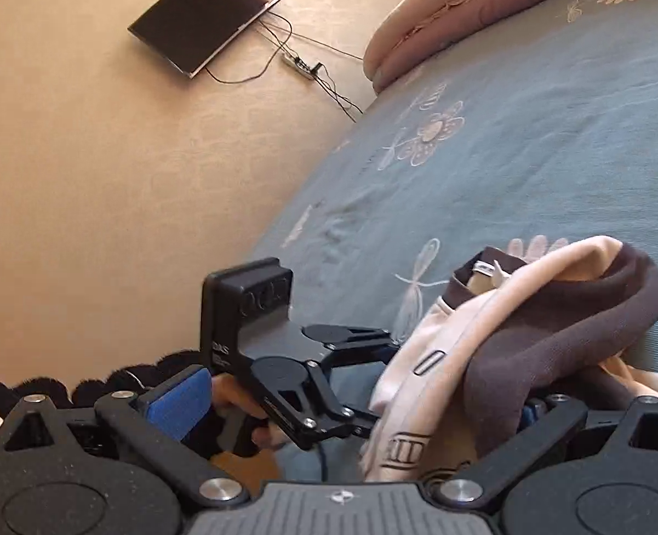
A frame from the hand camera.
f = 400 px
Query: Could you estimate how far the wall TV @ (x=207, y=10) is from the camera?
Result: 161.4 centimetres
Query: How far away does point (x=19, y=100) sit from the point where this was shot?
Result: 140.8 centimetres
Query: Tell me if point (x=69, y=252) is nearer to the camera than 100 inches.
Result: Yep
